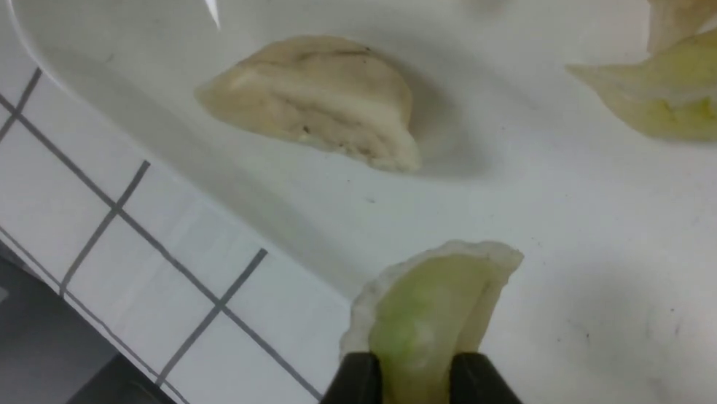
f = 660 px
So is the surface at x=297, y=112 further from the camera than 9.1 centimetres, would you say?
Yep
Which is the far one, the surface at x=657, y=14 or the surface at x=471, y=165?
The surface at x=471, y=165
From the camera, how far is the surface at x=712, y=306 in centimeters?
Approx. 16.7 centimetres
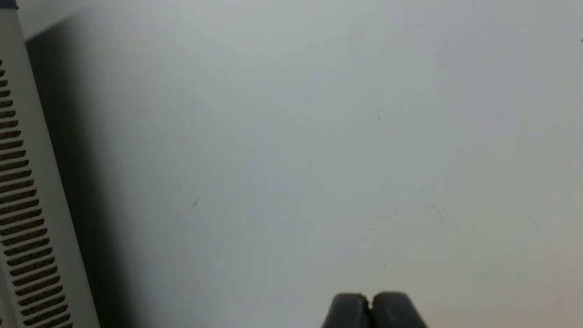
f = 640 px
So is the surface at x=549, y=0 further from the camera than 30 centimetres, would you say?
Yep
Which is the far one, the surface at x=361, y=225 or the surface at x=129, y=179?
The surface at x=129, y=179
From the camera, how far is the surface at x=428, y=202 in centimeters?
Approx. 71.3 centimetres
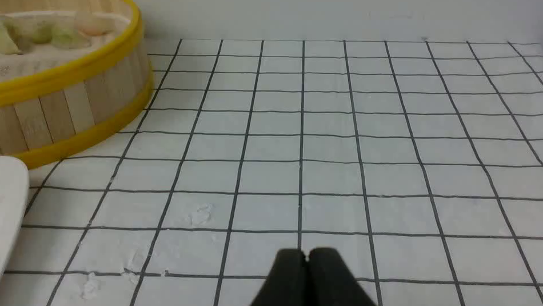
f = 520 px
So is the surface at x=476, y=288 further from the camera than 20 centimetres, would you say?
Yep
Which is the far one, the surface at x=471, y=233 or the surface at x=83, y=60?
The surface at x=83, y=60
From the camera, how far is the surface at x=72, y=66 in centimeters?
Approx. 40.8 centimetres
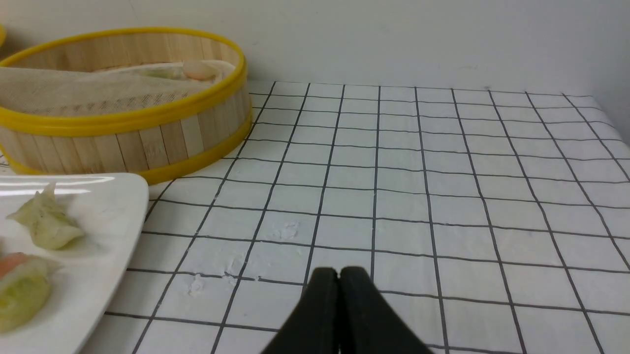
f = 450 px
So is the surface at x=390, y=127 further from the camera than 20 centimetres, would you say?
Yep
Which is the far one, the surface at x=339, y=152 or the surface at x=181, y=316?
The surface at x=339, y=152
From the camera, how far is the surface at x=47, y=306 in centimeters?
Approx. 30.3 centimetres
